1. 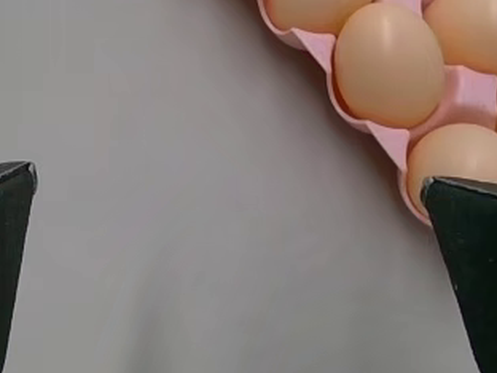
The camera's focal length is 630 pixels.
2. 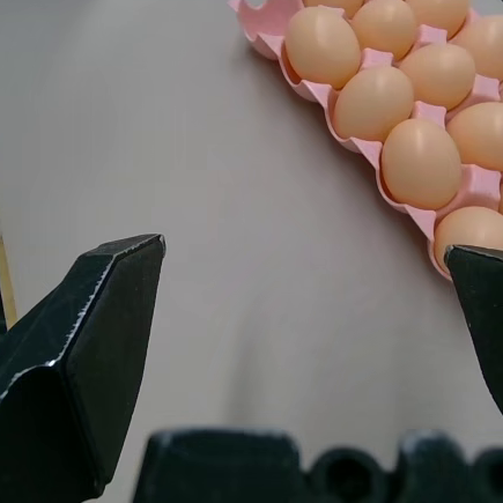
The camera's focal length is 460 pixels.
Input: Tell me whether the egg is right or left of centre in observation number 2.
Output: right
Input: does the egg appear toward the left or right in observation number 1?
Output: right
